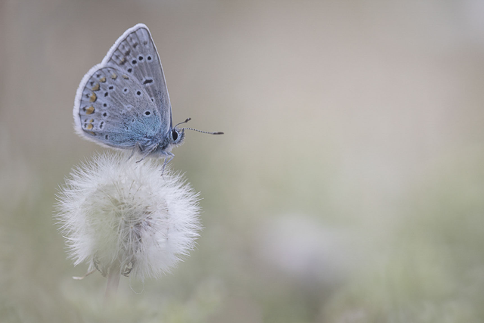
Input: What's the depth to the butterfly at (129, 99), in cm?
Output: 6.9 centimeters
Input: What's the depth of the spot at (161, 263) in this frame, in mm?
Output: 60 millimeters
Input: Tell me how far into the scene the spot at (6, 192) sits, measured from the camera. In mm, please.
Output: 62 millimeters
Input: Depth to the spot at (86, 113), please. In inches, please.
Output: 2.6 inches
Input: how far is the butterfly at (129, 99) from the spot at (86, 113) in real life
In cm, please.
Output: 0.6 centimeters
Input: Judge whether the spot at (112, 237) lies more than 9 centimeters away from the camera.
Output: Nope
